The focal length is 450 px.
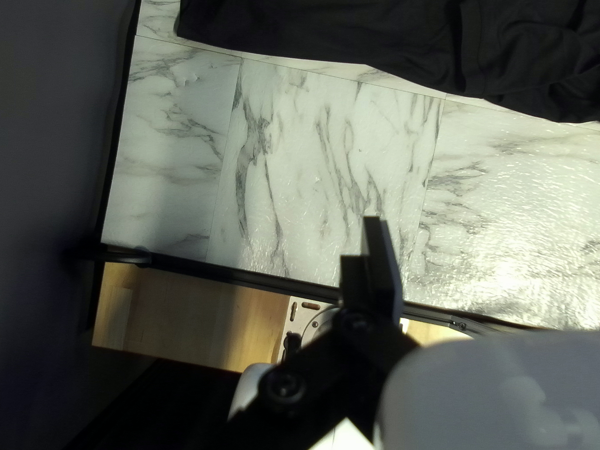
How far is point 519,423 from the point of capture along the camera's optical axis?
61mm

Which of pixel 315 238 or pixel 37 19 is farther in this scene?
pixel 315 238

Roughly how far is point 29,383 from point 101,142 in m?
0.35

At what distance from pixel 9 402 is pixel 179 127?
1.425 ft

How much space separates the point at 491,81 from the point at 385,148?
0.18 meters

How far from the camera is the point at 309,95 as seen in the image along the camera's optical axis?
26.34 inches

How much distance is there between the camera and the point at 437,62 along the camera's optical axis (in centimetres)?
64.3

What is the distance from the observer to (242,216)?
2.236 ft

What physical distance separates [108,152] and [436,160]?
487 millimetres

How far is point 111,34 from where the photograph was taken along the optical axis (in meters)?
0.65

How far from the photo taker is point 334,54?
655mm

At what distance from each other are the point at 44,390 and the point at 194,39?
1.833 ft

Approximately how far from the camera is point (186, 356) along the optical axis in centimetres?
70.3

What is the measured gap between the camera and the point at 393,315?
0.11 meters

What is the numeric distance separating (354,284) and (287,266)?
1.859 ft

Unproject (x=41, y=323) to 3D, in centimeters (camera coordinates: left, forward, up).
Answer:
(35.7, 63.9, -13.6)

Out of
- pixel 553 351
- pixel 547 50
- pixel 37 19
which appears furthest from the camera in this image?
pixel 547 50

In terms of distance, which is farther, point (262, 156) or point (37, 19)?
point (262, 156)

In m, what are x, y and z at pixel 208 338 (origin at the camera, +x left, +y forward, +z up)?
(0.140, 0.700, -0.176)

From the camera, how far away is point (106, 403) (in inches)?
35.80

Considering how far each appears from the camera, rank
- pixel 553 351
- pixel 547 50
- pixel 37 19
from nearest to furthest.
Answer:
pixel 553 351 → pixel 37 19 → pixel 547 50

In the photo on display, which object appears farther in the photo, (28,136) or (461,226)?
(461,226)

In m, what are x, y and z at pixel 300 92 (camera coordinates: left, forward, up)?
(-0.002, 0.669, 0.195)
